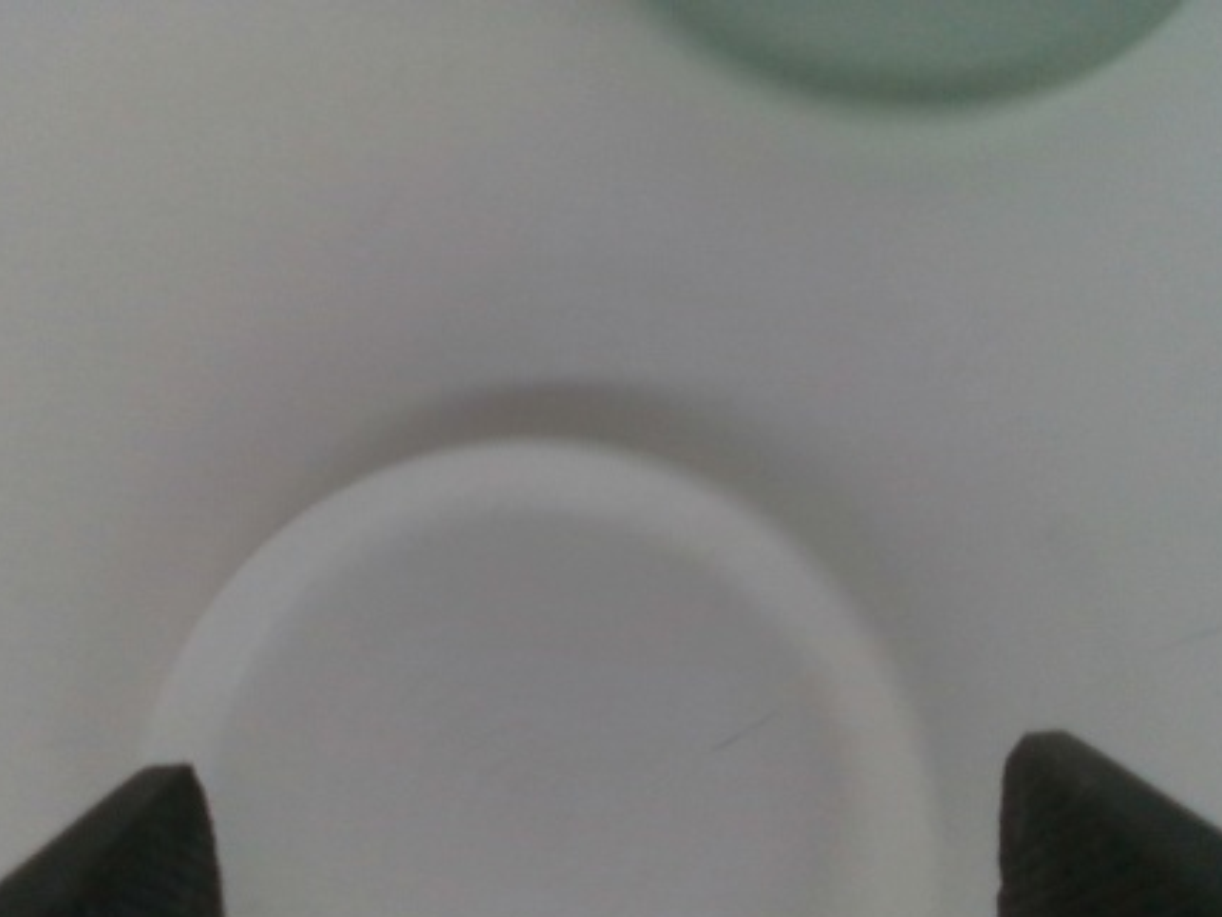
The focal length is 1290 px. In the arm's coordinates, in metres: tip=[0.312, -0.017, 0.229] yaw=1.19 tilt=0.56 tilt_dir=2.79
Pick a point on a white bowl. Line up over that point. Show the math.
White bowl: at (554, 744)
Spot straight below the gripper: (629, 779)
Error right in the image ≈ -0.018 m
Error up in the image ≈ 0.009 m
Image right, in the arm's axes = (cos(yaw), sin(yaw)) = (cos(1.19), sin(1.19)) = (0.372, 0.928)
Image up, in the arm's axes = (-sin(yaw), cos(yaw)) = (-0.928, 0.372)
Move = error right × image right + error up × image up = -0.018 × (0.372, 0.928) + 0.009 × (-0.928, 0.372) = (-0.015, -0.013) m
Target = tip + move = (0.312, -0.017) + (-0.015, -0.013) = (0.297, -0.030) m
Length of the move = √((-0.015)² + (-0.013)²) = 0.01985 m
Lined up before moving (within 0.02 m)? 0.01985 < 0.02, so yes
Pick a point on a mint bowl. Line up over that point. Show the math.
Mint bowl: at (904, 44)
Spot straight below the gripper: (629, 779)
Error right in the image ≈ 0.083 m
Error up in the image ≈ 0.188 m
Image right, in the arm's axes = (cos(yaw), sin(yaw)) = (cos(1.19), sin(1.19)) = (0.372, 0.928)
Image up, in the arm's axes = (-sin(yaw), cos(yaw)) = (-0.928, 0.372)
Move = error right × image right + error up × image up = 0.083 × (0.372, 0.928) + 0.188 × (-0.928, 0.372) = (-0.144, 0.147) m
Target = tip + move = (0.312, -0.017) + (-0.144, 0.147) = (0.168, 0.130) m
Length of the move = √((-0.144)² + 0.147²) = 0.206 m
Lined up before moving (within 0.02 m)? 0.206 ≥ 0.02, so no
